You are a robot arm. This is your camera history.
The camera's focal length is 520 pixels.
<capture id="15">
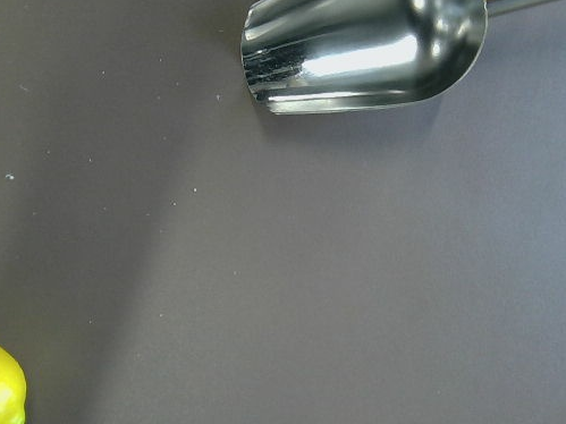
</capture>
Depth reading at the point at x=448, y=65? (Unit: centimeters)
31.6 cm
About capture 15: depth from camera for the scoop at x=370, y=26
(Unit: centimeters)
32.0 cm
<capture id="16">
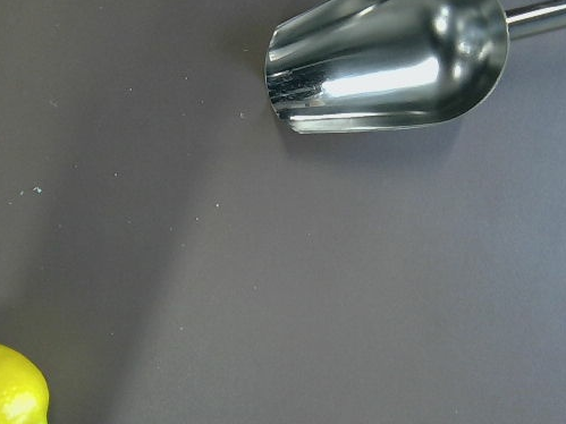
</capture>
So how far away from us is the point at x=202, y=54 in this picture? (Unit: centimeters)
34.7 cm
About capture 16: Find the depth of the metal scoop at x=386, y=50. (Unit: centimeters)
32.7 cm
